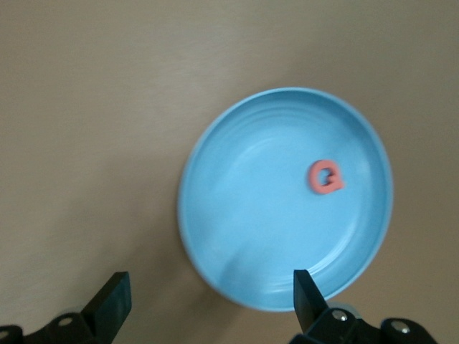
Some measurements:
- sideways and vertical correction to aim the gripper at the small red letter at (x=333, y=184)?
A. 4.3 inches right; 1.5 inches down
B. 4.3 inches right; 1.5 inches up
C. 4.3 inches left; 1.5 inches up
D. 4.3 inches left; 1.5 inches down
- B
- What's the distance from the claw tips to the blue plate at (x=259, y=220)?
A. 17.7 inches
B. 4.0 inches
C. 8.4 inches
D. 37.1 inches
- B
- How much distance separates the camera from the small red letter at (x=333, y=184)?
A. 29.3 inches
B. 10.4 inches
C. 17.4 inches
- B
